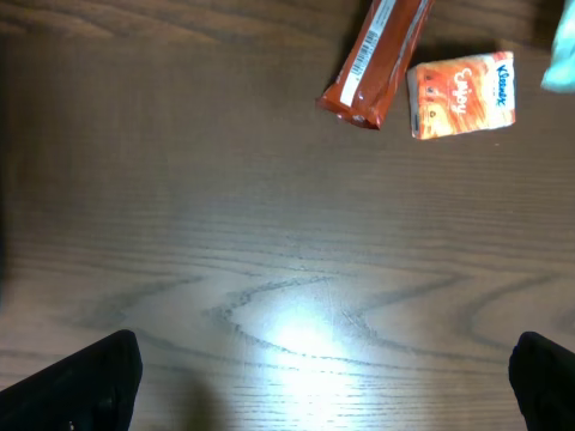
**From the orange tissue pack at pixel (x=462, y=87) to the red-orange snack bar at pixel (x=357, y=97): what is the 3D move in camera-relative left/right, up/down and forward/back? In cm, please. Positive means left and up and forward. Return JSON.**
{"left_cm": 7.5, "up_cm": -0.5, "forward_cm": 0.6}

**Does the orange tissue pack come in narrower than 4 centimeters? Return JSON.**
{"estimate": false}

